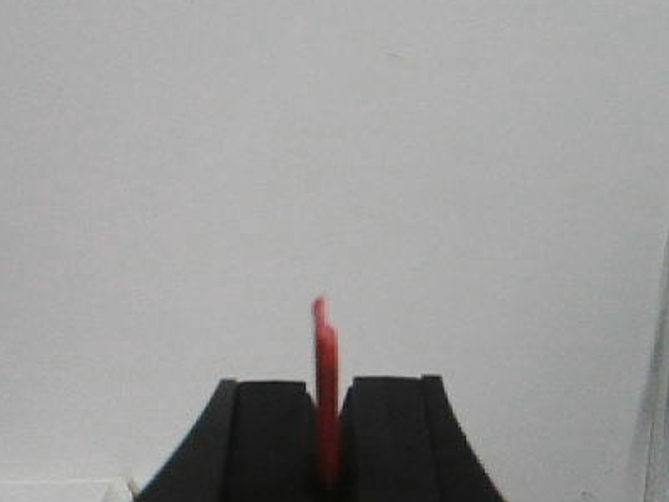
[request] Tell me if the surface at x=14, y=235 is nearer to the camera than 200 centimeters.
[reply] yes
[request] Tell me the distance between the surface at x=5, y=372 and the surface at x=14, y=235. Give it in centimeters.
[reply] 11.3 centimeters
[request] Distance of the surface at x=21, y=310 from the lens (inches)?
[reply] 27.5 inches
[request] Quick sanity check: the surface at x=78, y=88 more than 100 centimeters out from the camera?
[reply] no
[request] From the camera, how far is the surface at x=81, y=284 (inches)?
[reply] 28.2 inches
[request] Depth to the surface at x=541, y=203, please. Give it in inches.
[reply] 36.3 inches
